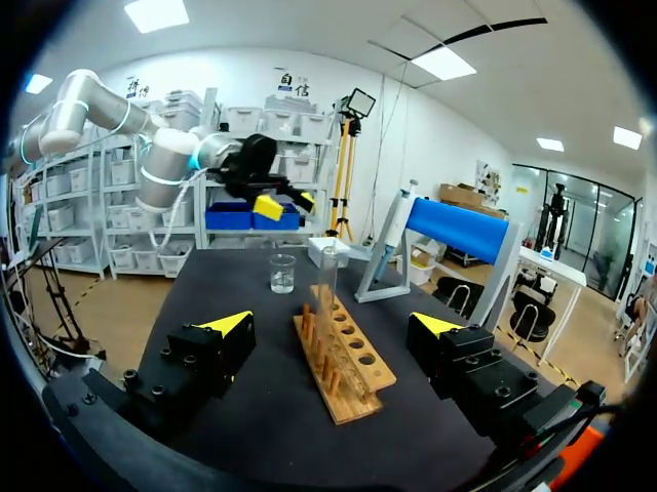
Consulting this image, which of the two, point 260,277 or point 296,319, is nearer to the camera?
point 296,319

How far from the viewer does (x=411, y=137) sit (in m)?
2.740

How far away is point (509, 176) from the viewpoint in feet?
13.464

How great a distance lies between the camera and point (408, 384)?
273 millimetres

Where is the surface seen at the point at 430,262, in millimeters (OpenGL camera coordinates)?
(1137, -275, -2331)

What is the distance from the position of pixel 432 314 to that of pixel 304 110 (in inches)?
94.95

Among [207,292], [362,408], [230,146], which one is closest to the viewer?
[362,408]

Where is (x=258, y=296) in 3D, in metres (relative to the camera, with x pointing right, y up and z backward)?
(-0.180, -0.139, -0.489)

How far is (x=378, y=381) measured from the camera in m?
0.199

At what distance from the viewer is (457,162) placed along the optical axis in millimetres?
3212

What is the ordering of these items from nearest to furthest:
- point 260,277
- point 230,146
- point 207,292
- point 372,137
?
point 230,146 < point 207,292 < point 260,277 < point 372,137

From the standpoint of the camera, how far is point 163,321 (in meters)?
0.321

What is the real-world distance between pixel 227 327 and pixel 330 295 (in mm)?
183

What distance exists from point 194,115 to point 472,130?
14.660 feet

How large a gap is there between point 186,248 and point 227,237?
0.501 m

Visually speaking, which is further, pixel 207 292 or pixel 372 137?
pixel 372 137

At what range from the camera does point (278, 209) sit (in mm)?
296

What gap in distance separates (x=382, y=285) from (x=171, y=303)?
0.563m

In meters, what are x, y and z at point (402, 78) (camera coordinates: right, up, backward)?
(0.971, 2.232, -2.273)

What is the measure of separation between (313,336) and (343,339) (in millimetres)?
64

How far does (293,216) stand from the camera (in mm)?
1860

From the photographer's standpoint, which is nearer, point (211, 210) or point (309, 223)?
point (211, 210)

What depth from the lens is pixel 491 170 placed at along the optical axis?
3625mm
